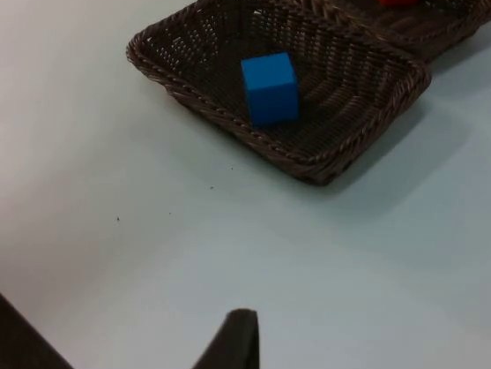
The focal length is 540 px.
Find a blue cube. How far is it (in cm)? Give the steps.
Location: (271, 83)
Endpoints: (266, 56), (277, 122)
Span in the image = √((277 - 266)² + (122 - 56)²) = 67 px
Real span ≈ 6.7 cm
Depth = focal length · real span / span in the image = 540 · 6.7 / 67 = 54.0 cm
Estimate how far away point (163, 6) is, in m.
0.755
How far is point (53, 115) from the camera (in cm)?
60.9
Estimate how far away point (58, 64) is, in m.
0.671
